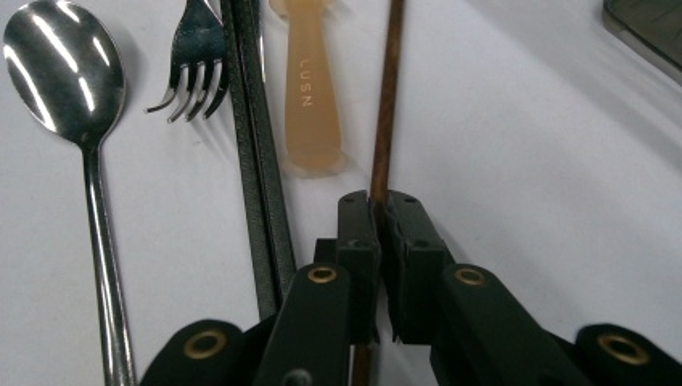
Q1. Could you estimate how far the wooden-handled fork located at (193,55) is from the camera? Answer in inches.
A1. 5.3 in

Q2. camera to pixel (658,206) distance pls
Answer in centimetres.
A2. 11.3 cm

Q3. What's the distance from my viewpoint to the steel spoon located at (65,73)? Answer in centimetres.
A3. 12.1 cm

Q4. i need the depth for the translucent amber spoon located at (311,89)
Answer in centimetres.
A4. 11.5 cm

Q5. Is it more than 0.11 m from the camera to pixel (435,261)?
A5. no

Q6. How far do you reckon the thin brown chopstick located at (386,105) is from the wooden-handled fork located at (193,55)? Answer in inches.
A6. 3.0 in

